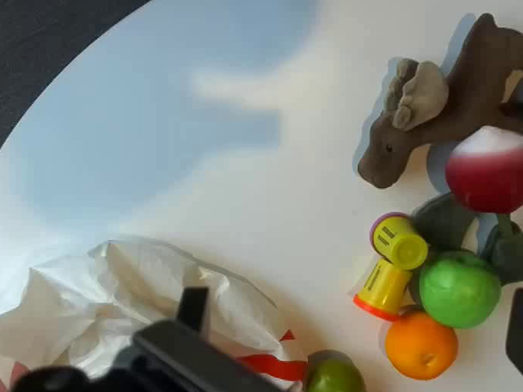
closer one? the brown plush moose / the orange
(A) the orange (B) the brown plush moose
(B) the brown plush moose
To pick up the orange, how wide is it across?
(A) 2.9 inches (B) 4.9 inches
(A) 2.9 inches
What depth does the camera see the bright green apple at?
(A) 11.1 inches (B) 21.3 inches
(B) 21.3 inches
